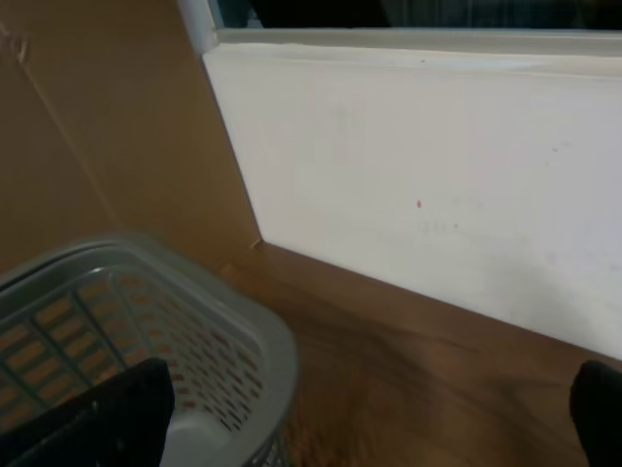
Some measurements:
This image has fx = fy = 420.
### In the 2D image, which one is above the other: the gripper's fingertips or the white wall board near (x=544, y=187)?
the white wall board near (x=544, y=187)

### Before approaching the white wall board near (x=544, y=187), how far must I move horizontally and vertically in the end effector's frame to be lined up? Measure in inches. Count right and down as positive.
(7.7, 3.4)

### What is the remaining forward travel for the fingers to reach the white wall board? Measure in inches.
14.5

